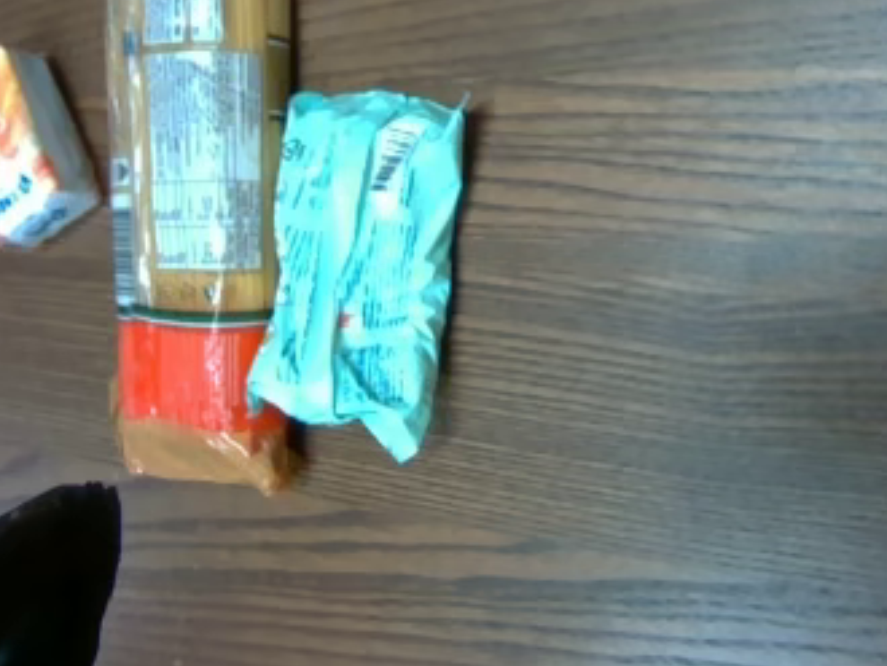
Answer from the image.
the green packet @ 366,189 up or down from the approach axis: Down.
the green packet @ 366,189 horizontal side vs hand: Left.
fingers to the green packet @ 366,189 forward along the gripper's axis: 20.9 centimeters.
